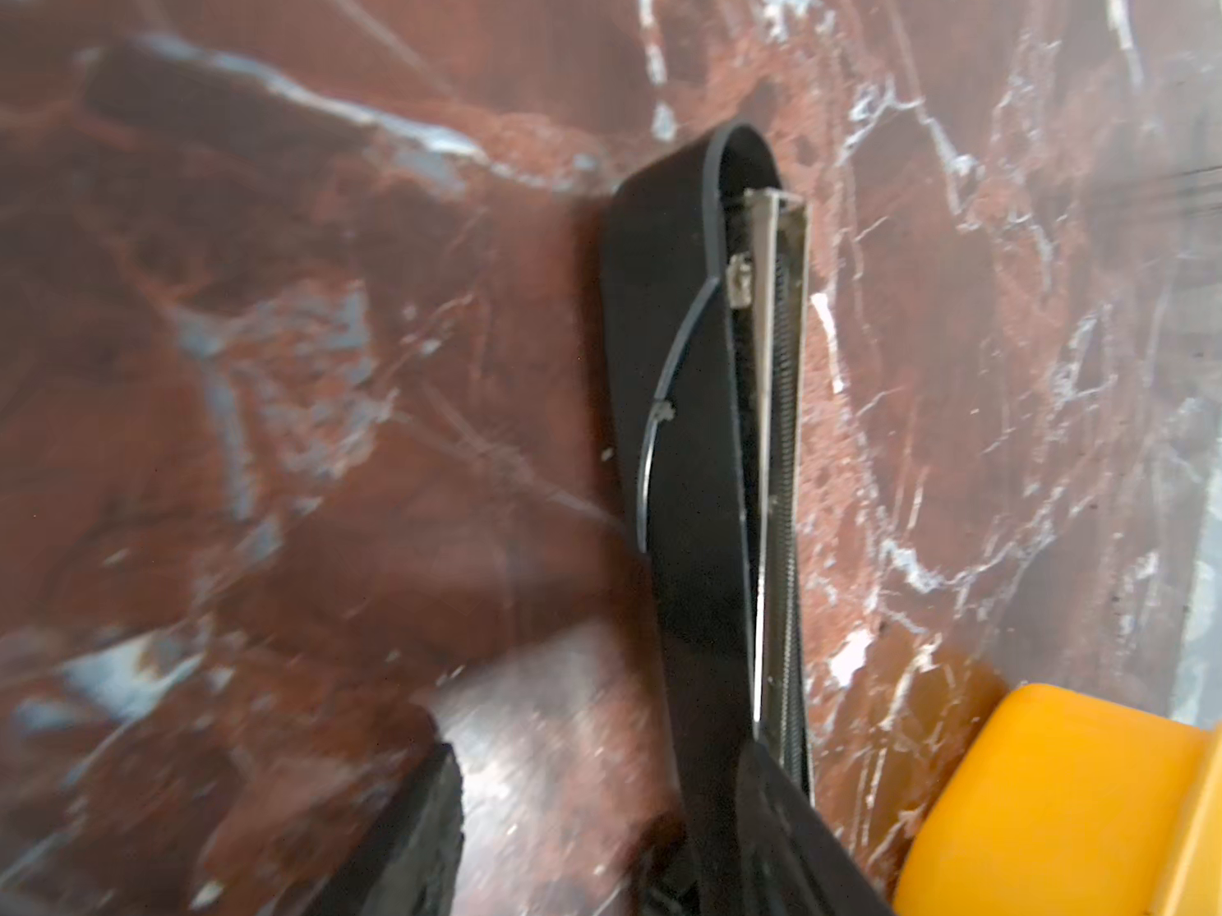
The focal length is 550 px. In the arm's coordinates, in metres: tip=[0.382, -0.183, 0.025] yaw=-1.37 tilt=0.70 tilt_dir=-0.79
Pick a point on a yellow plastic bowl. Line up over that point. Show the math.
Yellow plastic bowl: at (1072, 849)
Where the gripper would land: (541, 731)
Error right in the picture ≈ 0.169 m
Error up in the picture ≈ -0.074 m
Picture right, in the arm's axes = (cos(yaw), sin(yaw)) = (cos(-1.37), sin(-1.37)) = (0.199, -0.980)
Picture up, in the arm's axes = (-sin(yaw), cos(yaw)) = (0.980, 0.199)
Move = error right × picture right + error up × picture up = 0.169 × (0.199, -0.980) + (-0.074) × (0.980, 0.199) = (-0.039, -0.180) m
New position = tip + move = (0.382, -0.183) + (-0.039, -0.180) = (0.343, -0.363) m
Distance to move = √((-0.039)² + (-0.180)²) = 0.184 m
Already lined up (within 0.02 m)? 0.184 ≥ 0.02, so no
